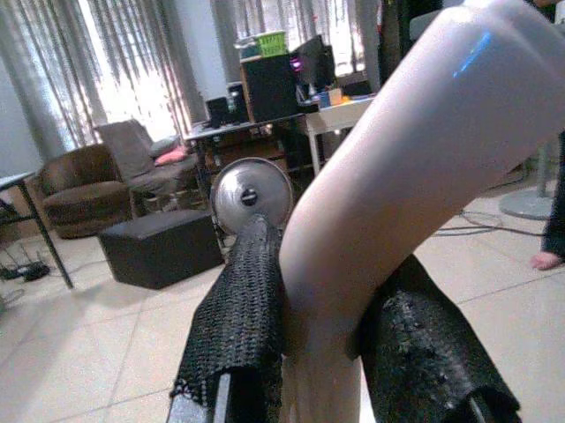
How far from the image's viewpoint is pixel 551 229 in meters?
1.277

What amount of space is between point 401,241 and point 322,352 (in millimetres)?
30

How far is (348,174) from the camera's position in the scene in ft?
0.207

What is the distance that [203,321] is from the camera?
61 millimetres

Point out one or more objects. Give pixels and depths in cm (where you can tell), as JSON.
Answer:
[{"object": "dark box", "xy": [159, 247]}, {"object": "fan", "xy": [251, 195], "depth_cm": 169.3}]

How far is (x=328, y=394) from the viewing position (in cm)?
8.3

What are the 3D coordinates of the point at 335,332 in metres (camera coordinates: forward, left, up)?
(0.073, -0.011, -0.025)

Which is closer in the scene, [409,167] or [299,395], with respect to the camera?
[409,167]

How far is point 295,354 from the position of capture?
0.073m

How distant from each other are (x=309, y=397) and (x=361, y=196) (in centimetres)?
5.1

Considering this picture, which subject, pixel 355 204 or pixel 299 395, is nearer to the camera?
pixel 355 204

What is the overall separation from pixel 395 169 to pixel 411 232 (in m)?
0.012

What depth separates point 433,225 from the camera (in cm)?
6.5

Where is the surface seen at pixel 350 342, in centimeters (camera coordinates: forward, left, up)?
(7.7, -1.4, -2.9)

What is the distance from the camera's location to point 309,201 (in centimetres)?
7.1

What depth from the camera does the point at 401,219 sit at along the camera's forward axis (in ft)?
0.198

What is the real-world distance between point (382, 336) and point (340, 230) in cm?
2.2
